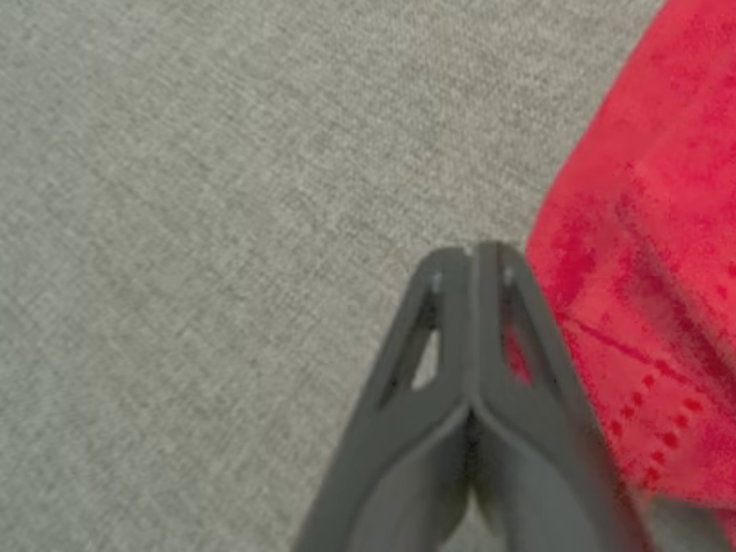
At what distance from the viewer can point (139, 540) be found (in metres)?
0.14

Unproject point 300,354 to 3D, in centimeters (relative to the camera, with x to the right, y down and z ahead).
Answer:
(-1.0, 1.2, 13.7)

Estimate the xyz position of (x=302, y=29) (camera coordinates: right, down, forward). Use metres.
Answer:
(-0.012, -0.047, 0.168)

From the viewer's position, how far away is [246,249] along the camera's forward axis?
14.9cm

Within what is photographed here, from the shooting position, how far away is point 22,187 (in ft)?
0.58

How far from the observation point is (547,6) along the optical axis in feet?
0.49

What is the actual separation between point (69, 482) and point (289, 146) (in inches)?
2.52

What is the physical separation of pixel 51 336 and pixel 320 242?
0.166ft

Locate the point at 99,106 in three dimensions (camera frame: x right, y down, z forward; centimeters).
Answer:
(-5.2, -3.4, 17.8)

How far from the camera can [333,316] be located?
13.8 centimetres

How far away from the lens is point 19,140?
7.18 inches

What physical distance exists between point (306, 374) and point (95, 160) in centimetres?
6.6

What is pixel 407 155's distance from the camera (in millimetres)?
146

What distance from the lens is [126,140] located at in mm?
171

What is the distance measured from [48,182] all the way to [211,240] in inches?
1.65

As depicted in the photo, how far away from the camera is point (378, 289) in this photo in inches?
5.38
